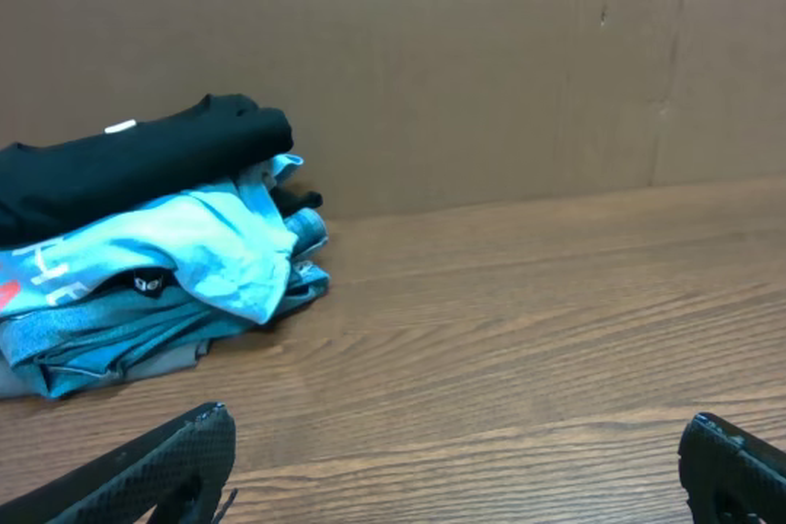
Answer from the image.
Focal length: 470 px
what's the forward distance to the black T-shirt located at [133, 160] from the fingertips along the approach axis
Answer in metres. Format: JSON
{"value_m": 0.278}
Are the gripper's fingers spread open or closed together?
Open
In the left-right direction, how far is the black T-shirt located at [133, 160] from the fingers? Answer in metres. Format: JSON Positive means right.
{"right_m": -0.247}
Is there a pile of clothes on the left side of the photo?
Yes, there is.
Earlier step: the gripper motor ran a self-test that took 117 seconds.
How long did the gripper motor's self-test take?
117 seconds
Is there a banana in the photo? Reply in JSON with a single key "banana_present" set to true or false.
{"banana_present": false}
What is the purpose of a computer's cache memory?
It keeps frequently used data close to the processor so it can be reached faster.
